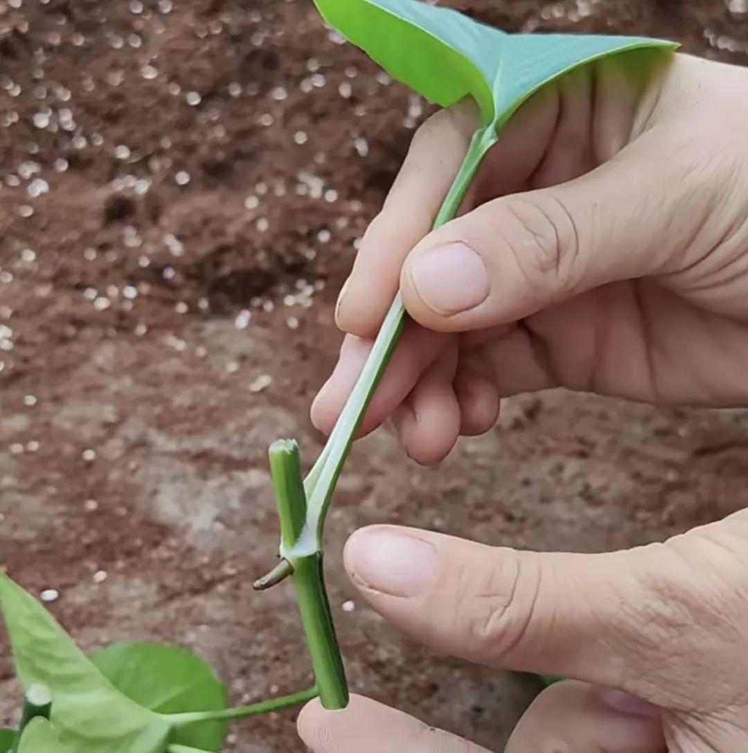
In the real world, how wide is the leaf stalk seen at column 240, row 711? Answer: It measures about 0.1 inches.
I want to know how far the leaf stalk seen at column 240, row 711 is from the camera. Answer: Estimated at 12.0 inches.
